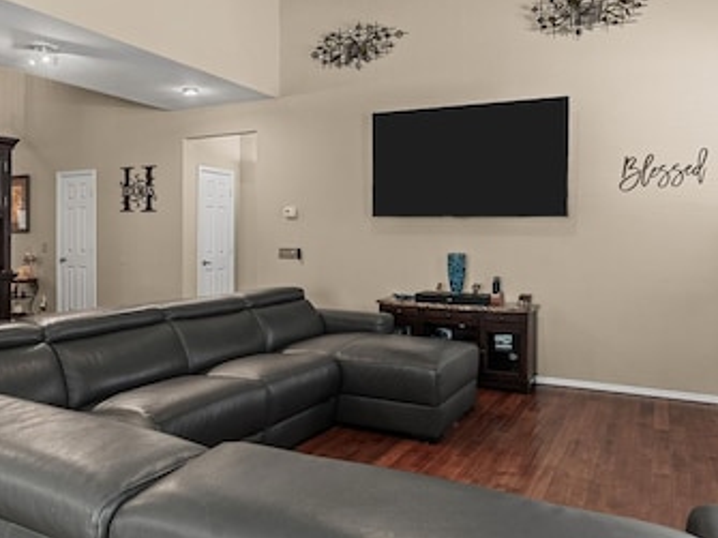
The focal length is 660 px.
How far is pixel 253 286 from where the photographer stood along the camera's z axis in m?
6.79

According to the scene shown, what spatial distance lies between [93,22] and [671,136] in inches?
164

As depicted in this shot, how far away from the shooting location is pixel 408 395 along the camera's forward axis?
3.78 m

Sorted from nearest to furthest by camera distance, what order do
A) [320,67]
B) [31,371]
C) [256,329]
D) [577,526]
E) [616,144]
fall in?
[577,526]
[31,371]
[256,329]
[616,144]
[320,67]

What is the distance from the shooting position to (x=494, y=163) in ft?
18.2

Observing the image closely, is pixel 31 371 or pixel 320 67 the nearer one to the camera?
pixel 31 371

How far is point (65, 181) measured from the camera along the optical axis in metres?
7.58

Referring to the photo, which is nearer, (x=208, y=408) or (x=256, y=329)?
(x=208, y=408)

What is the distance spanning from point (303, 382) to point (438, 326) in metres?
2.04

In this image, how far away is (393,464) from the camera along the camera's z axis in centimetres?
346

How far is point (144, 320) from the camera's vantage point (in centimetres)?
354

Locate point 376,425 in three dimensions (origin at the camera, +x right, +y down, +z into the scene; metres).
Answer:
(0.08, 0.91, 3.90)

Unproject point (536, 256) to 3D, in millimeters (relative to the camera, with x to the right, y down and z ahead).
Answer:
(1412, -115, 5501)

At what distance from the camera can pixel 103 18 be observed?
13.8 feet

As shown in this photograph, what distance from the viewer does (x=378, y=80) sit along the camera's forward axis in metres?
6.04

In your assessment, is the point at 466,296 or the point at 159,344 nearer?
the point at 159,344

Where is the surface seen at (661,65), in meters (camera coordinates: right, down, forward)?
(2.20, -1.51, 5.04)

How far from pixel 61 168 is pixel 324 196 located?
3557 mm

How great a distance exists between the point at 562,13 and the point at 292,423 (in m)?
3.89

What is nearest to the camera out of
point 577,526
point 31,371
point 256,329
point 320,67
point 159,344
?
point 577,526

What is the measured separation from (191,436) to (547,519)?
2.03 metres

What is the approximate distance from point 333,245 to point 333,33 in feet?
6.61

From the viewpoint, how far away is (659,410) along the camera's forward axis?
479 cm
